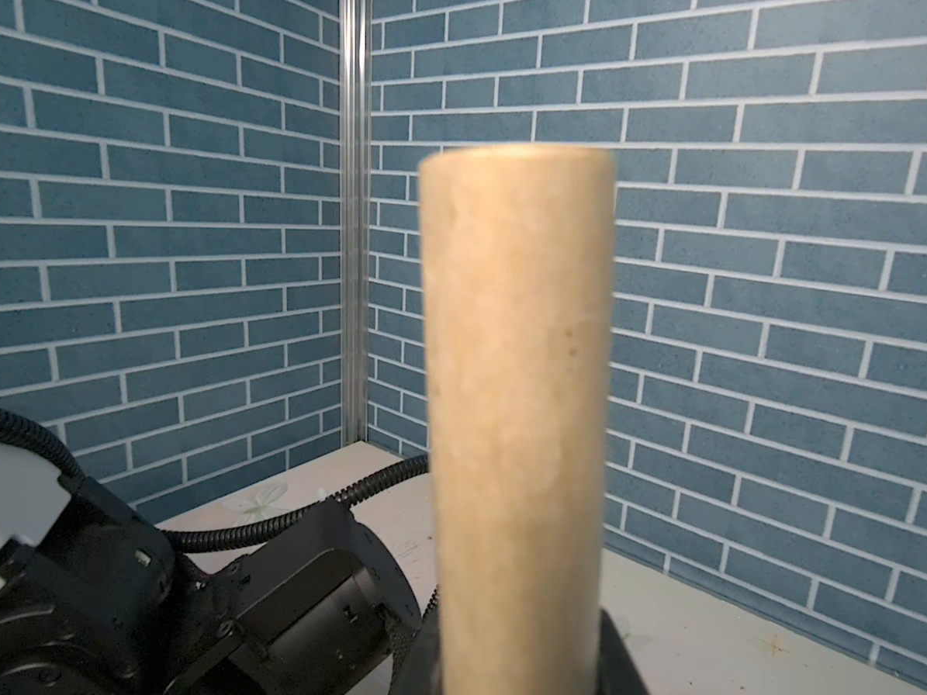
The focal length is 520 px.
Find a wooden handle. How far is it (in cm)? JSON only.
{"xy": [516, 205], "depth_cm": 5.3}
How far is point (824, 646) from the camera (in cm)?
56.0
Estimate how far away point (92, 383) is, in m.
0.609
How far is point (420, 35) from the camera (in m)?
0.756
